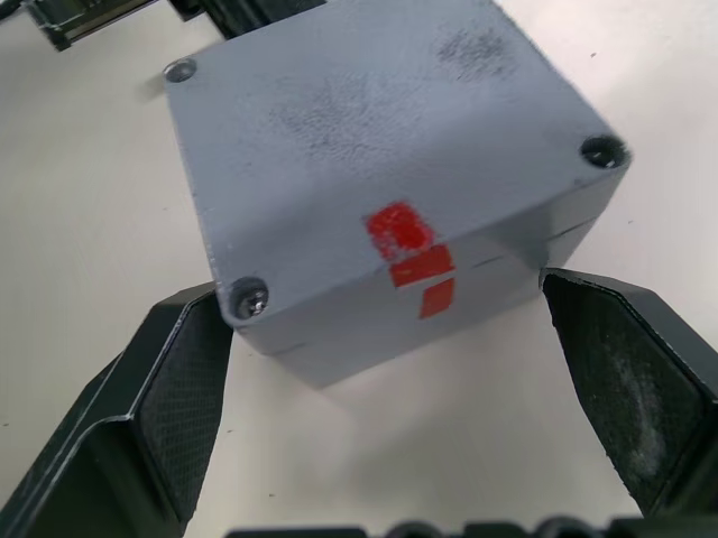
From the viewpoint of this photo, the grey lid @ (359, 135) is 0.088 m away.
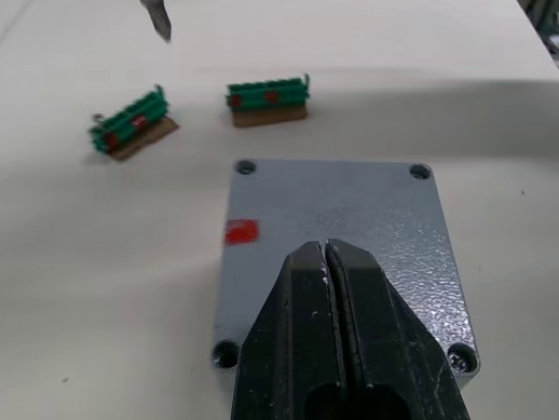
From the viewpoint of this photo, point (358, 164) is 0.144 m away.
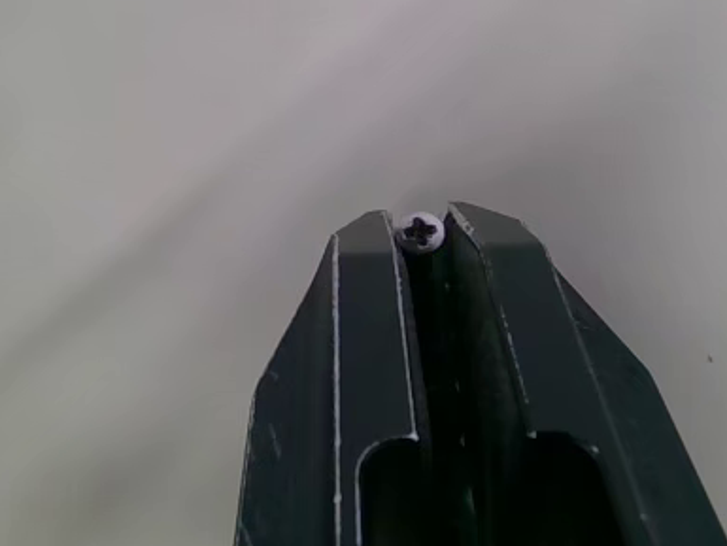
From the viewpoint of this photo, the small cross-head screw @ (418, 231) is 0.091 m away.
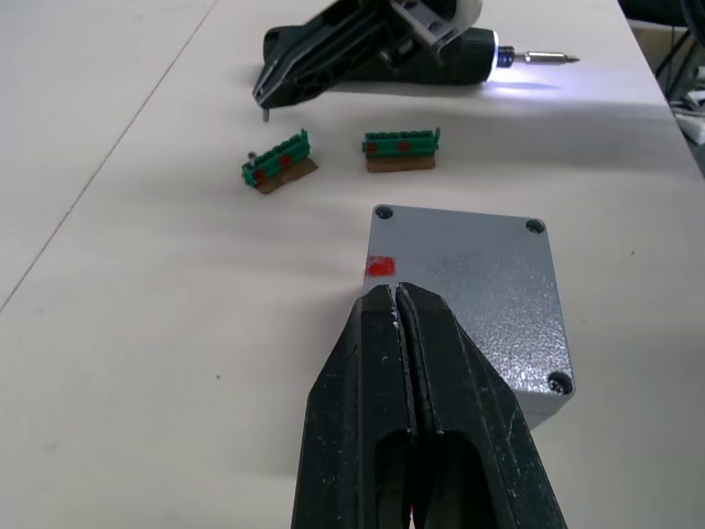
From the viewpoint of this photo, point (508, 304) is 0.144 m away.
